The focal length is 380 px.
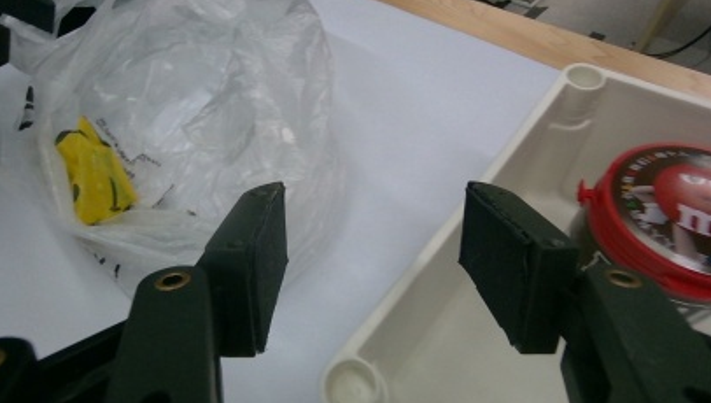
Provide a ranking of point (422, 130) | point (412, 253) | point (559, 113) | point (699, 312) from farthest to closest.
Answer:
point (422, 130)
point (412, 253)
point (559, 113)
point (699, 312)

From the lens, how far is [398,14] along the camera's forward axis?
1.226ft

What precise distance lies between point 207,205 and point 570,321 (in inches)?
9.20

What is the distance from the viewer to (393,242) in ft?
0.767

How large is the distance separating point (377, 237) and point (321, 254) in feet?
0.119

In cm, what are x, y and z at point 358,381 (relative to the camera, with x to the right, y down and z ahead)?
(0.1, 5.7, 12.0)

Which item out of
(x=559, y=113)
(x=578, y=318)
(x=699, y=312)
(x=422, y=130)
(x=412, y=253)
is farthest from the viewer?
(x=422, y=130)

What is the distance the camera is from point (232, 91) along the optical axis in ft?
0.683

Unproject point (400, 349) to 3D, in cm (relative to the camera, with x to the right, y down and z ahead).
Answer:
(2.0, 6.6, 17.0)

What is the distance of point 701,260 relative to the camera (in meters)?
0.134

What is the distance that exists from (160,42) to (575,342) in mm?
370

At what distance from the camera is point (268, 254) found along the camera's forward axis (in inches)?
3.23

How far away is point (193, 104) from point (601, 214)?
310 mm

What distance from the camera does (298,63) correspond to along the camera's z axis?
213mm

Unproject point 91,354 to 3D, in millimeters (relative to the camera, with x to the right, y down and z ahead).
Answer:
(-45, 26, 64)

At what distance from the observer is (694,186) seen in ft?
0.491

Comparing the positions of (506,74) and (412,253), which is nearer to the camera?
(412,253)

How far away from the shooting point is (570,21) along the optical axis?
1453mm

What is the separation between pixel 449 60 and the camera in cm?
32.6

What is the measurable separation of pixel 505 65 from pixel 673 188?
19.5cm

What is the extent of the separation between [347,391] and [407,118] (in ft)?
0.711

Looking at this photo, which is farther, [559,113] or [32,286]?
[32,286]

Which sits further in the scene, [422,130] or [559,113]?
[422,130]
